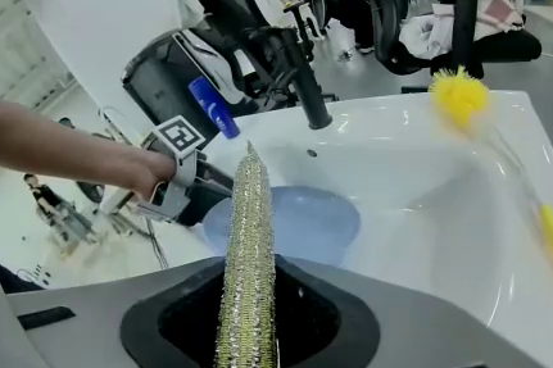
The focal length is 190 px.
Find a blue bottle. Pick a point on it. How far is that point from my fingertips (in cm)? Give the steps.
Where the fingertips would meet: pixel (243, 254), depth ≈ 10.7 cm
Blue bottle: pixel (209, 99), depth ≈ 45.9 cm
Ahead = object depth − fingertip depth = 45.9 − 10.7 = 35.2 cm
Right of the fingertips ≈ -10.6 cm
Down from the fingertips ≈ -21.2 cm
Total distance = √(ahead² + right² + down²) = √(35.2² + (-10.6)² + (-21.2)²) = 42.4 cm
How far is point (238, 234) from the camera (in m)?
0.089
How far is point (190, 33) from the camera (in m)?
1.356
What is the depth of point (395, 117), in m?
0.259
